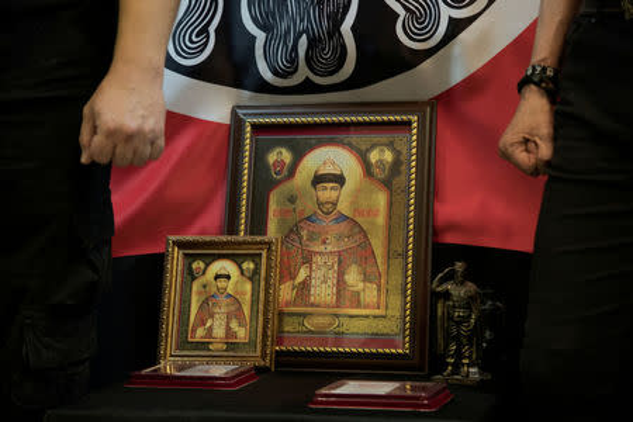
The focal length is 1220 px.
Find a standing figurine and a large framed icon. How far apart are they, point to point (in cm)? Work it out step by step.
Standing figurine: pixel (459, 317), depth ≈ 172.3 cm
Large framed icon: pixel (342, 225), depth ≈ 186.0 cm
Gap in the image plane ≈ 20.5 cm
Depth gap = 186.0 − 172.3 = 13.7 cm
Total distance = √(gap in the image plane² + depth gap²) = √(20.5² + 13.7²) = 24.7 cm
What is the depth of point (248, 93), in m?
1.95
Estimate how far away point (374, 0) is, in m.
1.89
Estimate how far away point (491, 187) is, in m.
1.83
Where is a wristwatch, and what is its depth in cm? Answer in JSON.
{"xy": [542, 80], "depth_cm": 146.7}
